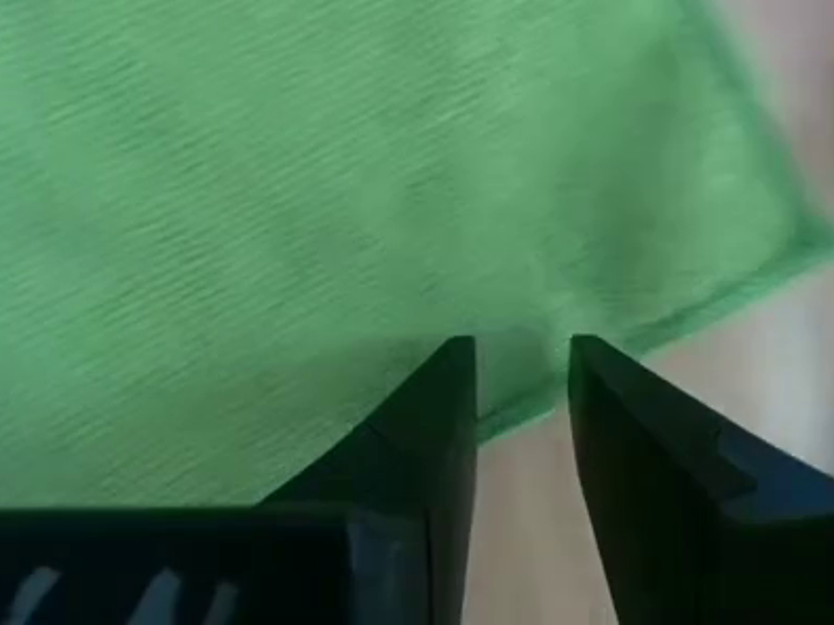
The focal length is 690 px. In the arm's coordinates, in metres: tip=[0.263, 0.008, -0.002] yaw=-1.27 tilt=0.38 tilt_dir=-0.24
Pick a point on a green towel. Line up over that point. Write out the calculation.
Green towel: at (239, 125)
Spot straight below the gripper: (513, 354)
Offset right in the picture ≈ -0.045 m
Offset up in the picture ≈ 0.038 m
Picture right, in the arm's axes = (cos(yaw), sin(yaw)) = (cos(-1.27), sin(-1.27)) = (0.296, -0.955)
Picture up, in the arm's axes = (-sin(yaw), cos(yaw)) = (0.955, 0.296)
Move = offset right · picture right + offset up · picture up = -0.045 · (0.296, -0.955) + 0.038 · (0.955, 0.296) = (0.023, 0.054) m
Goal = tip + move = (0.263, 0.008) + (0.023, 0.054) = (0.286, 0.062) m
Length of the move = √(0.023² + 0.054²) = 0.059 m
Already lined up (within 0.02 m)? 0.059 ≥ 0.02, so no
